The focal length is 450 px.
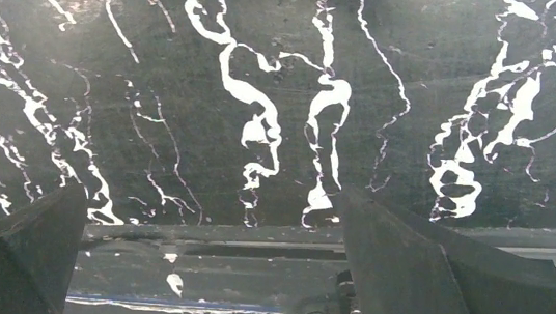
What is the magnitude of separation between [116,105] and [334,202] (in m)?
0.144

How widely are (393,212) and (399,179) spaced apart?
6.18 inches

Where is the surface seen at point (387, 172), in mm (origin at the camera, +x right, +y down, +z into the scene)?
(60, 8, 264)

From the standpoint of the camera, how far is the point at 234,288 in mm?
361

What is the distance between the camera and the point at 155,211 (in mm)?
311

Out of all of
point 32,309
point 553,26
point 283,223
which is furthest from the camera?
point 283,223

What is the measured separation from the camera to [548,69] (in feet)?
0.707

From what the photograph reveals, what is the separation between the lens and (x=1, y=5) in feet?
0.716

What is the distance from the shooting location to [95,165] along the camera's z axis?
288 millimetres

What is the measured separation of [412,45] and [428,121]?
4.5 cm

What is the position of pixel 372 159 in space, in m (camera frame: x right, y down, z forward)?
(0.051, 0.001, 0.259)

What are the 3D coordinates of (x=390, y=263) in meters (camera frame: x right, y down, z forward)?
(0.026, 0.025, 0.110)

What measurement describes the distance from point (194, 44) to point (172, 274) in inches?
8.29

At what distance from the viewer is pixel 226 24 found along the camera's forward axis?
8.47 inches

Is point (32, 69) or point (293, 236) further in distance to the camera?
point (293, 236)

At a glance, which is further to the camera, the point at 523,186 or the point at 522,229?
the point at 522,229

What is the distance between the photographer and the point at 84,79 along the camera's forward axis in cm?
24.4

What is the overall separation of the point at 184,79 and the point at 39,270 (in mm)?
149

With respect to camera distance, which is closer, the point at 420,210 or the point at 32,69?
the point at 32,69

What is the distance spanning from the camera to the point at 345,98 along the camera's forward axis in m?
0.236

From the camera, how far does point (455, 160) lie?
253 mm

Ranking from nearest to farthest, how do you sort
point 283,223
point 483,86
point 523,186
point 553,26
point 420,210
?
point 553,26 → point 483,86 → point 523,186 → point 420,210 → point 283,223

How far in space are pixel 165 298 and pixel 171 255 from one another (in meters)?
0.062
